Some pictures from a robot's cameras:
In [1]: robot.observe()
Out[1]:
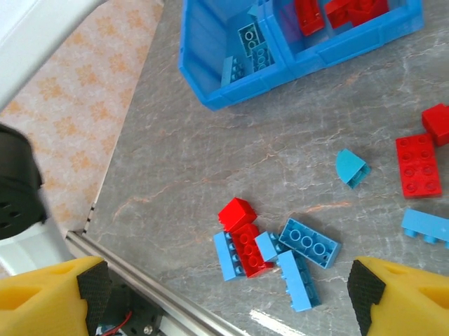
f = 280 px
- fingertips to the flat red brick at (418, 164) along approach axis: 0.180 m.
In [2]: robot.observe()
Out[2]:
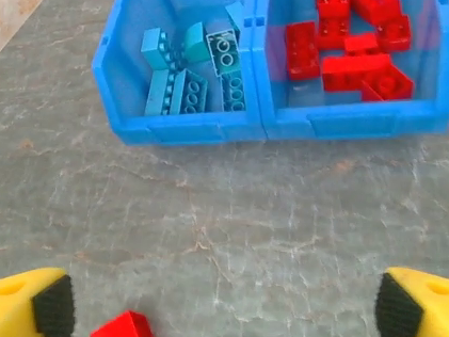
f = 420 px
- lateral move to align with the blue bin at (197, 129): Left: 0.024 m.
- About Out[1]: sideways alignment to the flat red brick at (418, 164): Right: 0.195 m.
